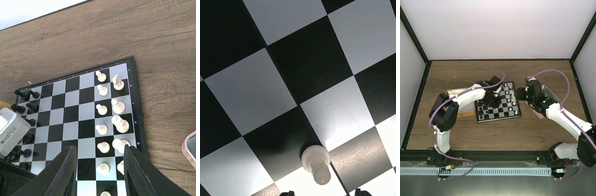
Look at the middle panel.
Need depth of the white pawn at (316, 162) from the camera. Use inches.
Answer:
About 4.5 in.
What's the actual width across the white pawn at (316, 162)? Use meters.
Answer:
About 0.015 m.
